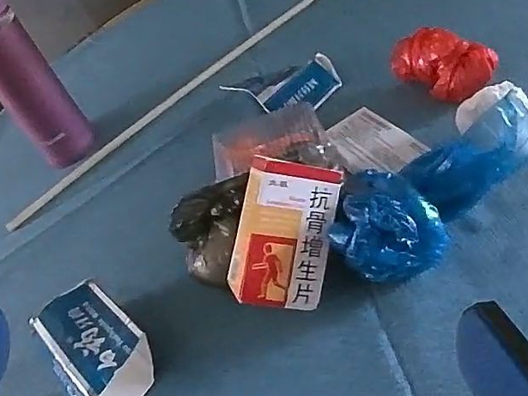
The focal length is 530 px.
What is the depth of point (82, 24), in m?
0.925
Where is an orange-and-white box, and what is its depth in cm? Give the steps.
Pixel: (282, 240)
Edge pixels: (269, 307), (298, 161)
Span in the image = sqrt((298 - 269)^2 + (307 - 161)^2) = 149 px
Physical span ≈ 9.0 cm
Depth = focal length * physical span / span in the image = 530 * 9.0 / 149 = 32.0 cm
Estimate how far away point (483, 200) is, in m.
0.331
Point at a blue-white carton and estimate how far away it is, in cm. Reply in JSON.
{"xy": [94, 355], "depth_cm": 32.3}
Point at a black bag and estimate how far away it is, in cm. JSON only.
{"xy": [204, 227], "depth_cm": 35.5}
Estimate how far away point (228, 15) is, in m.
0.665
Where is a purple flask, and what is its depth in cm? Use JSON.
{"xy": [17, 71], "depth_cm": 48.7}
